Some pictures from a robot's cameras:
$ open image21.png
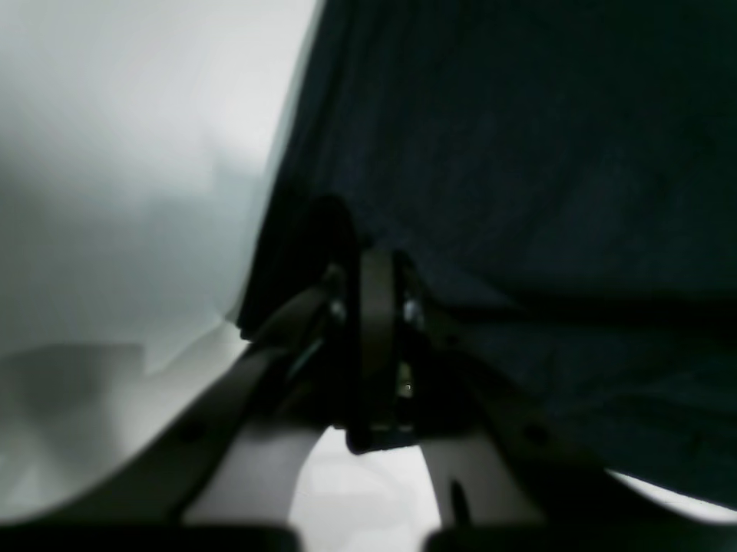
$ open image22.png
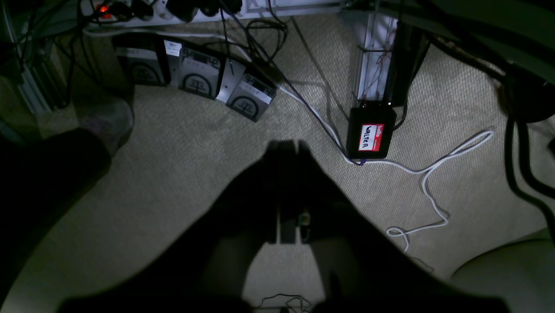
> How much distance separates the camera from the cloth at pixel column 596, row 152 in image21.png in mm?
approx. 182 mm
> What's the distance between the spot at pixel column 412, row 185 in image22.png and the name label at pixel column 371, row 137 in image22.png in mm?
approx. 337 mm
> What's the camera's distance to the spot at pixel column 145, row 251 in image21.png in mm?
approx. 157 mm
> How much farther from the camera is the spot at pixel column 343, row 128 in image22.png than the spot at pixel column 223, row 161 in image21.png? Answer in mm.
507 mm
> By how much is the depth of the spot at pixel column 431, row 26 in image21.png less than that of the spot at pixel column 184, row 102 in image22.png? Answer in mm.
480 mm
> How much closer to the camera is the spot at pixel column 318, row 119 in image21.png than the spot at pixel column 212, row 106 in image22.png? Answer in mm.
484 mm
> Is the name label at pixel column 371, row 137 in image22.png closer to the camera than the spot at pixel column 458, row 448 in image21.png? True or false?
false
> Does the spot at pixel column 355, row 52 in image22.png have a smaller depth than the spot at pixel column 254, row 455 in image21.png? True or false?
false
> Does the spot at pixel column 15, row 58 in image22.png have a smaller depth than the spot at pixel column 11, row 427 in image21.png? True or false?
false
